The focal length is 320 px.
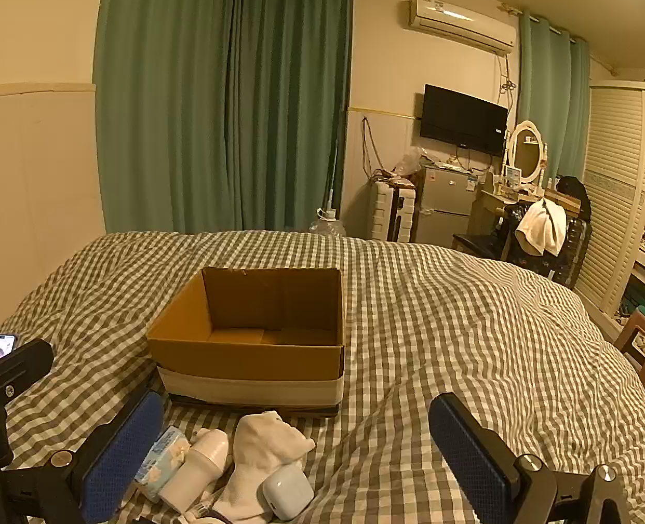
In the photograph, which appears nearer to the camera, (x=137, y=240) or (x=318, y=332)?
(x=318, y=332)

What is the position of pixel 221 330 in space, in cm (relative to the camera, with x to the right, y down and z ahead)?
(-15.6, 10.4, 47.1)

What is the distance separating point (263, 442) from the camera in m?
0.247

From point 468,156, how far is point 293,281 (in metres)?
2.473

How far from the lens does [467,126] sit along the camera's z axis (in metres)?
2.271

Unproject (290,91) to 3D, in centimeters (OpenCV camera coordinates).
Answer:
(-19.5, -119.9, 200.5)

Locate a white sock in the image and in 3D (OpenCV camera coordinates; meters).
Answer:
[263, 458], at (-0.049, 0.169, 0.236)

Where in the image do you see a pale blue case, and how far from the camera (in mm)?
(287, 494), 214 mm

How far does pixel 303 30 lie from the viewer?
71.35 inches

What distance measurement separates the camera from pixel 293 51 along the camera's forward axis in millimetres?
1881

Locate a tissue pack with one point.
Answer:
(162,461)

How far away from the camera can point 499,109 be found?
218.4cm

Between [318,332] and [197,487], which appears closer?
[197,487]

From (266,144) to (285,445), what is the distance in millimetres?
2202

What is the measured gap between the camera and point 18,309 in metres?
0.433

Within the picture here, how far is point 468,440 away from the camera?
0.074m

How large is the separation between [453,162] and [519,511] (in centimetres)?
269.5

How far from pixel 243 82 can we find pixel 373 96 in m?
0.968

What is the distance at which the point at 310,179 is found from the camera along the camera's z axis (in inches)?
87.69

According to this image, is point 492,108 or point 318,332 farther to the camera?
point 492,108

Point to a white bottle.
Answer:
[199, 469]
